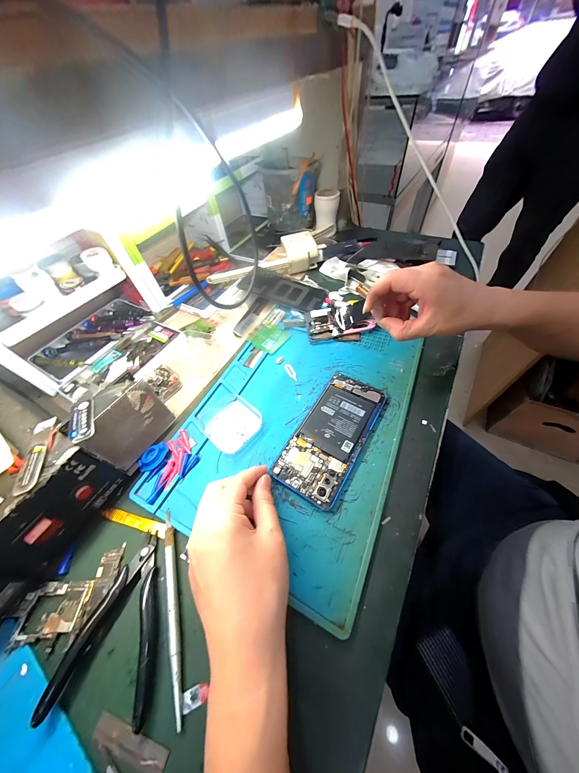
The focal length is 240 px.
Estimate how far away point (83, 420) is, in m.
0.222
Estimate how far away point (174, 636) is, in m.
0.206
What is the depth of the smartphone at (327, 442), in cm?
28.7
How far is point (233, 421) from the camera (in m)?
0.300
